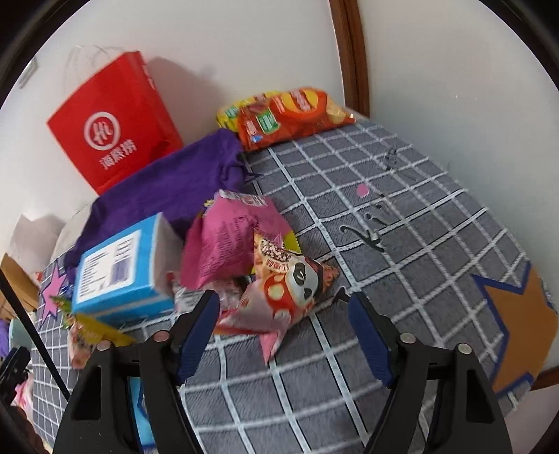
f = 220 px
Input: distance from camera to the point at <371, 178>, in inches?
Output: The camera is 9.7 inches from the point at <371, 178>.
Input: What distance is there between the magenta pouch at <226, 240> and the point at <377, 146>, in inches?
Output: Roughly 10.7 inches in a straight line.
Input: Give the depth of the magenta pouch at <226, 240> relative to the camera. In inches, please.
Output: I'd estimate 6.2 inches.
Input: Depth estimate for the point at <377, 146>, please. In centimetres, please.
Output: Maybe 28.9 centimetres.
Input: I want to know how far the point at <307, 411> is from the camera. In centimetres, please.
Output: Looks like 11.4 centimetres.
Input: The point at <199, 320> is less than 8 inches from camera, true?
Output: Yes.
